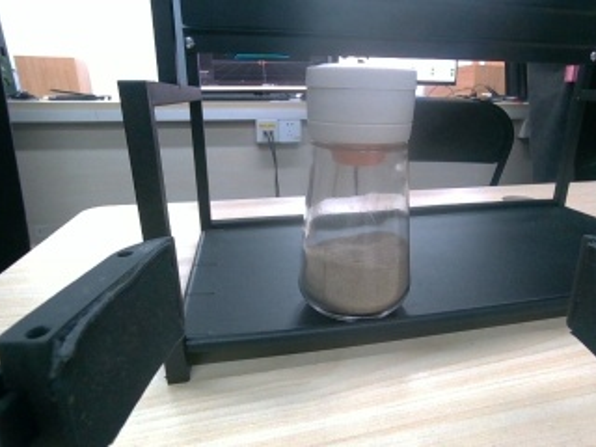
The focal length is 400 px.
Figure out whether the point at (x=94, y=157) or the point at (x=194, y=377) is nearer the camera.
Answer:
The point at (x=194, y=377).
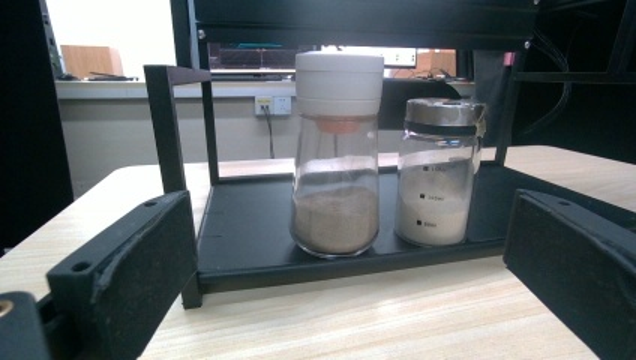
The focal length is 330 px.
Figure out whether the point at (x=603, y=24) or the point at (x=603, y=182) is nearer the camera.
Answer:
The point at (x=603, y=182).
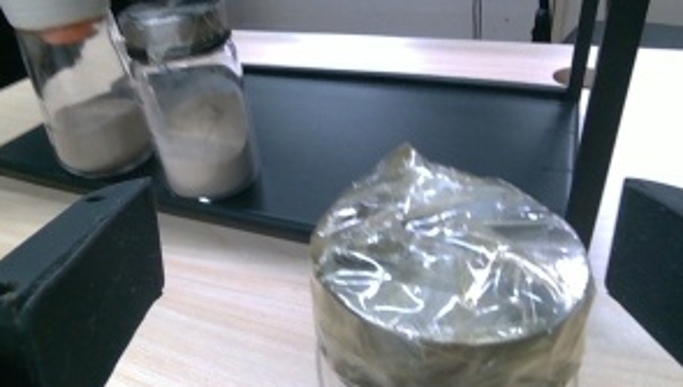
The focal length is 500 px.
Figure out whether the point at (x=274, y=91) or the point at (x=109, y=223) is nearer the camera.
Answer:
The point at (x=109, y=223).
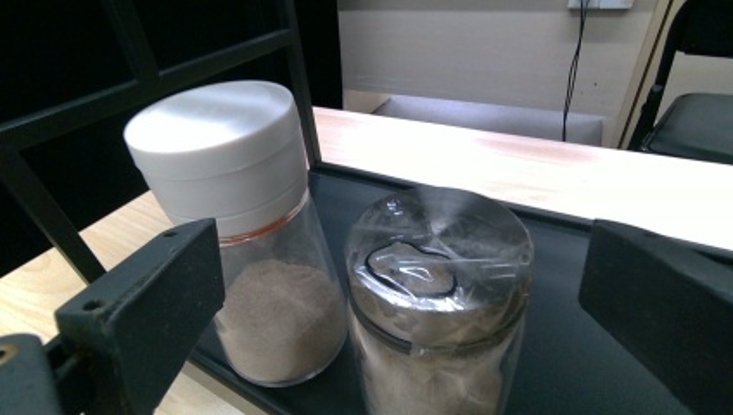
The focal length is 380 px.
Figure out whether the point at (x=609, y=125) or the point at (x=668, y=173) is nearer the camera.
Answer:
The point at (x=668, y=173).
